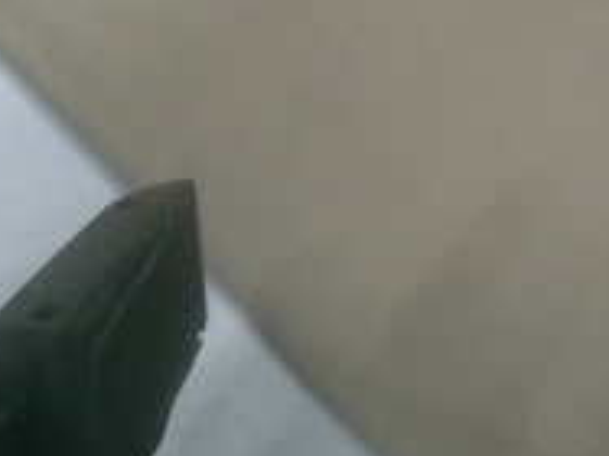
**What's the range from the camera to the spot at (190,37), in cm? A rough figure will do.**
around 16cm

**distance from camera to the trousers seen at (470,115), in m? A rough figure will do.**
around 0.15m

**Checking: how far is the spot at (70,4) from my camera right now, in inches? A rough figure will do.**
around 7in

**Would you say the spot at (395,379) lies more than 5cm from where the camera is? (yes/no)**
yes

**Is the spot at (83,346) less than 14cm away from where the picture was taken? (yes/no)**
yes

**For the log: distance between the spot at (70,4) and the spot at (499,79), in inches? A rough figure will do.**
around 4in

